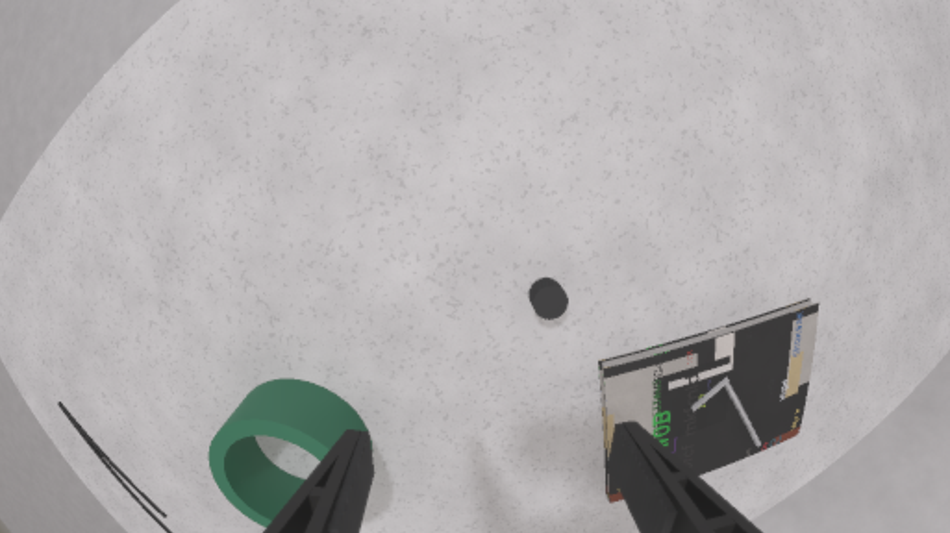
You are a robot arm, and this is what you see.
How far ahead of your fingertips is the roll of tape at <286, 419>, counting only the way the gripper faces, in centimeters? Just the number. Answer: 9.6
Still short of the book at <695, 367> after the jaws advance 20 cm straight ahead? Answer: no
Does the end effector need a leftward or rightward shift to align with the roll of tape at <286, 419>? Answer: left
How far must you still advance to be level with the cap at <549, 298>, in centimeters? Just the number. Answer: 11.8
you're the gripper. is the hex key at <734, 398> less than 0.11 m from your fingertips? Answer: no
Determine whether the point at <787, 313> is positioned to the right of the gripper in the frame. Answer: yes
